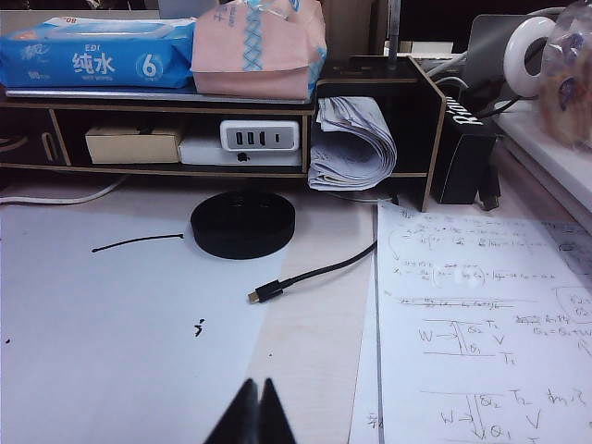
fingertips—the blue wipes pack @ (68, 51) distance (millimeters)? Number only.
403
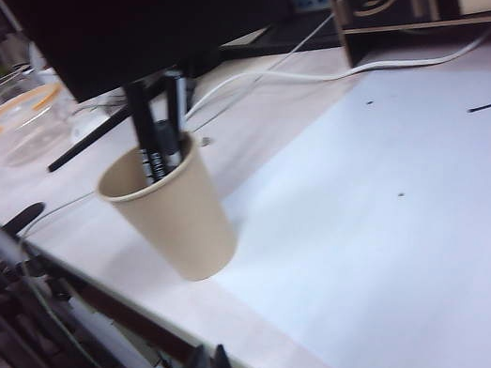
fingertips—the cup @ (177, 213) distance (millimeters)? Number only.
187
